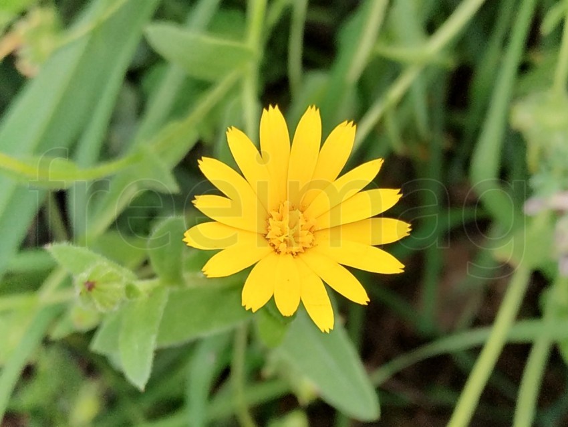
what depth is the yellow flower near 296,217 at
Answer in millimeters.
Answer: About 113 millimetres from the camera.
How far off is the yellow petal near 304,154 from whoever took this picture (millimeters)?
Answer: It's about 107 millimetres away.
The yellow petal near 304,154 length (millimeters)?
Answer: 12 millimetres, roughly.
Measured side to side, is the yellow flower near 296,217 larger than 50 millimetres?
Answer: No
